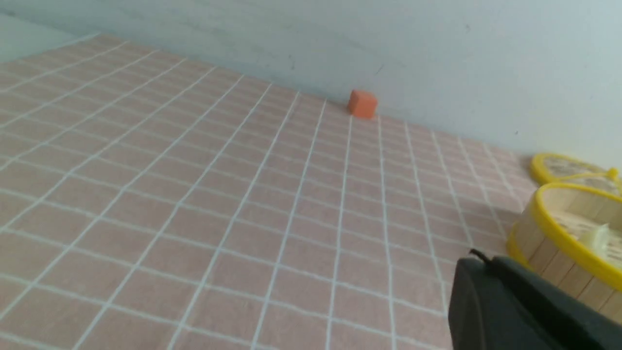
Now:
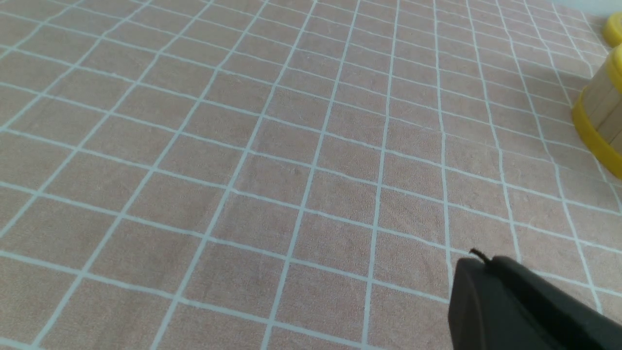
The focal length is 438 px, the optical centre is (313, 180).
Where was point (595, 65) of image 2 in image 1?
[524, 201]
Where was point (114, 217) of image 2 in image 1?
out of view
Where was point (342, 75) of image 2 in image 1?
[297, 209]
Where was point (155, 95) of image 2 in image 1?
[115, 229]
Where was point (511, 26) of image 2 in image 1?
[449, 164]
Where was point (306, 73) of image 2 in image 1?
[264, 206]
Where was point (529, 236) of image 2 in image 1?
out of view
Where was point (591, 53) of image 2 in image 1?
[520, 189]
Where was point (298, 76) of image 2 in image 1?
[255, 210]
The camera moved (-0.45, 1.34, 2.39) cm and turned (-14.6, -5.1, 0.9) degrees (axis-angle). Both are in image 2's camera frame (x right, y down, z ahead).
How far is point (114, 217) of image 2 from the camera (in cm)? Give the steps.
Match in image 1: out of view, so can't triangulate
Depth ≈ 23.4 cm
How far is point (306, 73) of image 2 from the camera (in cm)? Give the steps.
Match in image 1: (264, 206)
Lens distortion: small
Corrected for the turn = (264, 206) rotated by (14.6, 5.1, -0.9) degrees = (302, 94)
Parallax in y = 94 - 73 = 21 px
Pixels from centre = 94 - 180 = -86 px
Depth = (focal length × move down - pixels from centre × move ahead) / parallax = (438 × 1.34 - (-86) × 2.39) / 21 = (586.92 - (-205.54)) / 21 = 792.46 / 21 = 37.7 cm
